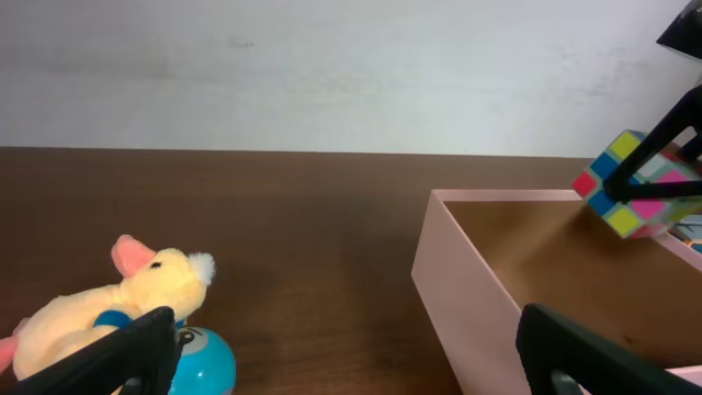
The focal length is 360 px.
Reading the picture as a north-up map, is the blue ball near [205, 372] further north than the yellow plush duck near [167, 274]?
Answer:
no
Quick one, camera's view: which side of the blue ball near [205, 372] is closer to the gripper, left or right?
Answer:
right
